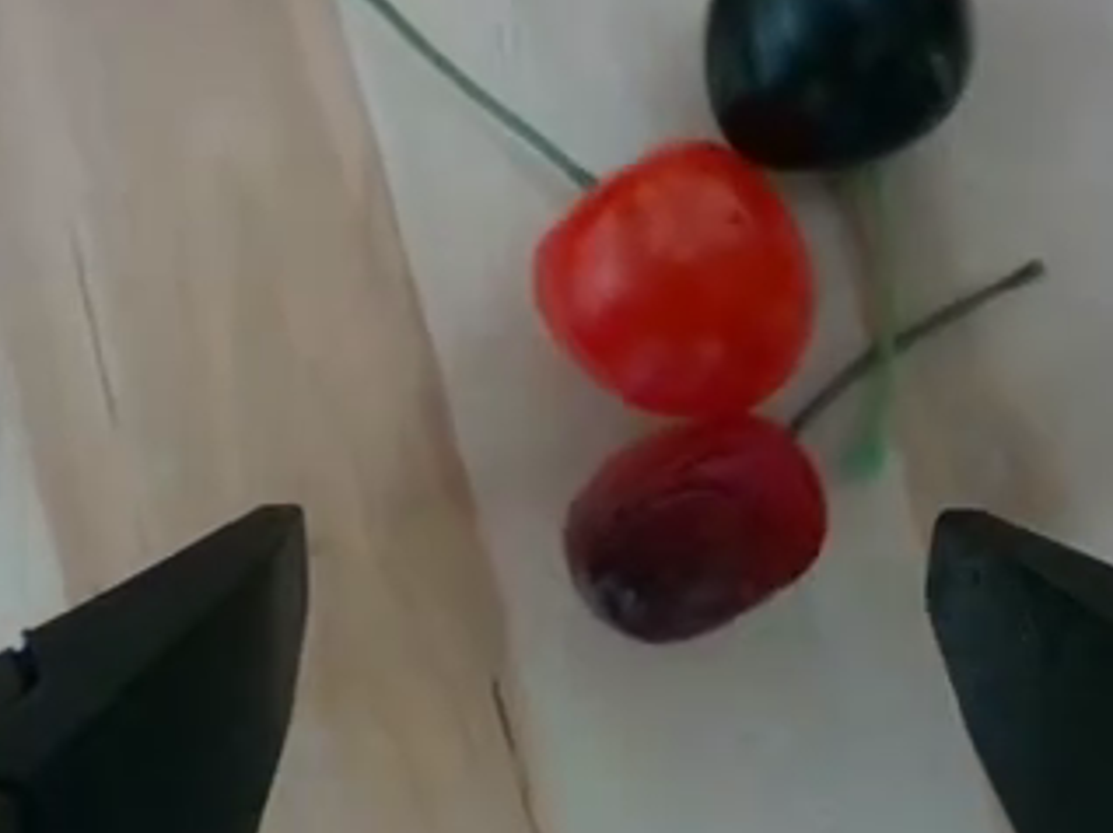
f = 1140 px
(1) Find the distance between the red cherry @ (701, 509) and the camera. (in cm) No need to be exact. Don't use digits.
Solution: Ten centimetres
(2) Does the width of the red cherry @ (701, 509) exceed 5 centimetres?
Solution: No
